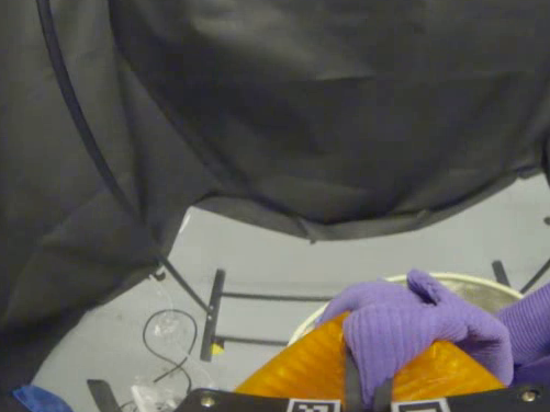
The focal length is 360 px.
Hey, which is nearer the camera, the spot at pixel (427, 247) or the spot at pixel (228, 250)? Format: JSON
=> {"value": "spot at pixel (427, 247)"}
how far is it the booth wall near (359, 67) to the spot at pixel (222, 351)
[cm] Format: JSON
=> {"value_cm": 102.7}
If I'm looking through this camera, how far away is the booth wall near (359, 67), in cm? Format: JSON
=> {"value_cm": 73.6}
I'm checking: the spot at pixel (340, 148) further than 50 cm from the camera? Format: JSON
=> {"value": true}
